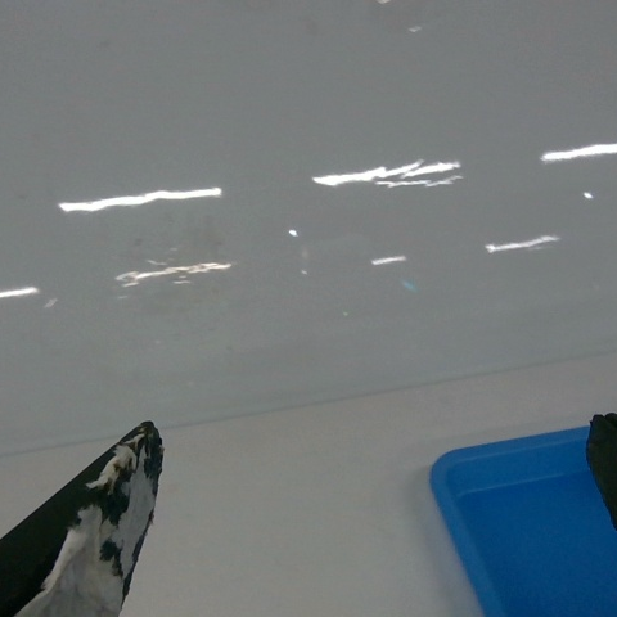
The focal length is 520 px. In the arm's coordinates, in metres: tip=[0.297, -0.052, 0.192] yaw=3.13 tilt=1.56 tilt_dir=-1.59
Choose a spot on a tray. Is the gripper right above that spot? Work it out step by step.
Tray: pixel (516, 514)
Going straight down, the gripper lands: below the picture
Gap right in the picture: about 0.129 m
Gap up in the picture: about 0.201 m
Picture right, in the arm's axes = (cos(yaw), sin(yaw)) = (cos(3.13), sin(3.13)) = (-1.000, 0.012)
Picture up, in the arm's axes = (-sin(yaw), cos(yaw)) = (-0.012, -1.000)
Move = gap right * picture right + gap up * picture up = 0.129 * (-1.000, 0.012) + 0.201 * (-0.012, -1.000) = (-0.131, -0.199) m
New position = tip + move = (0.297, -0.052) + (-0.131, -0.199) = (0.166, -0.251) m
Distance to move = sqrt((-0.131)^2 + (-0.199)^2) = 0.238 m
Lined up (within 0.02 m)? 0.238 >= 0.02, so no
